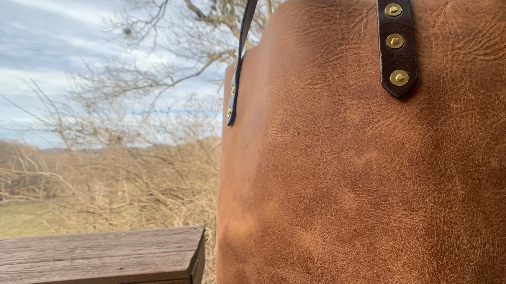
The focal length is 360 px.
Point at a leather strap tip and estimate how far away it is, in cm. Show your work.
Location: (397, 89)
Opposite edges: (382, 86), (412, 90)
Span in the image = √((412 - 382)² + (90 - 86)²) = 30 px
True span ≈ 2.4 cm
Depth = focal length × true span / span in the image = 360 × 2.4 / 30 = 28.8 cm
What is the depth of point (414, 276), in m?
0.281
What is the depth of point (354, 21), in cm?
30.8
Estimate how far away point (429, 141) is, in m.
0.278
